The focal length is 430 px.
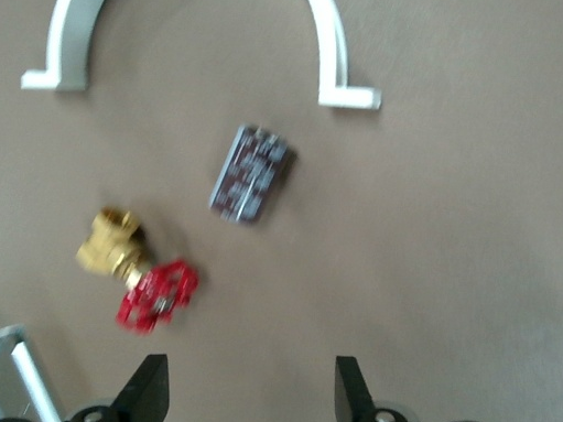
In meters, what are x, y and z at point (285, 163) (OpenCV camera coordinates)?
(0.002, -0.026, 0.237)

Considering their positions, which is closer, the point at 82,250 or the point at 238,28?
the point at 238,28

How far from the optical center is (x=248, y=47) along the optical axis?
23.3cm

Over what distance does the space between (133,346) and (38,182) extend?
0.422ft

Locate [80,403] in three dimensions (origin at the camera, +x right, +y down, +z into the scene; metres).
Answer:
(-0.152, 0.146, 0.313)

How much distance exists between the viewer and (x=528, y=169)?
20.9 centimetres

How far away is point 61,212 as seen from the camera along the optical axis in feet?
0.932

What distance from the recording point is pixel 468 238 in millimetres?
222

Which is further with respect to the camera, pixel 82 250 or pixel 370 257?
pixel 82 250

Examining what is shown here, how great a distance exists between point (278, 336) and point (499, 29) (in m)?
0.201

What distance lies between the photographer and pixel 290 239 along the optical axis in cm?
24.7

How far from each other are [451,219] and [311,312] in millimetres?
95

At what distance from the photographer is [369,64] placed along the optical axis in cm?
21.9

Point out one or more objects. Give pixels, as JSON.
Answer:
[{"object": "red-handled brass valve", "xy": [137, 273]}]

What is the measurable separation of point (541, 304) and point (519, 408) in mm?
62

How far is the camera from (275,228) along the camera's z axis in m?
0.248

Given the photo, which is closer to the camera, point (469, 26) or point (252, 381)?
point (469, 26)

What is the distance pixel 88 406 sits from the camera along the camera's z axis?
12.27 inches
